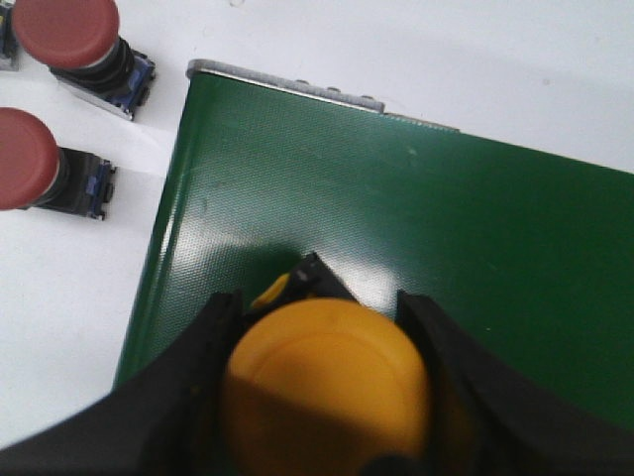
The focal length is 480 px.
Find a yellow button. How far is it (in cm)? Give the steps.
Pixel: (327, 383)
Endpoints: (223, 387), (428, 387)
Apparent size = 428 - 223 = 205 px
Actual size ≈ 4.1 cm
Depth = focal length * actual size / apparent size = 480 * 4.1 / 205 = 9.6 cm
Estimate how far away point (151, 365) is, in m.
0.086
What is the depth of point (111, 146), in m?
0.255
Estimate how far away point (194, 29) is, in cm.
26.6
